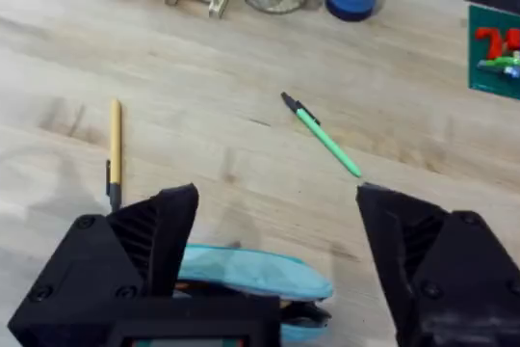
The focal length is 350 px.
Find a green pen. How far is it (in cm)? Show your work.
Location: (322, 137)
Edges: (283, 92), (361, 175)
Apparent size = sqrt((361 - 283)^2 + (175 - 92)^2) = 114 px
Real size ≈ 14.6 cm
Depth = focal length * real size / apparent size = 350 * 14.6 / 114 = 44.8 cm
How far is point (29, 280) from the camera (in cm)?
35.7
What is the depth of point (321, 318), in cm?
32.6
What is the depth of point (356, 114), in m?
0.463
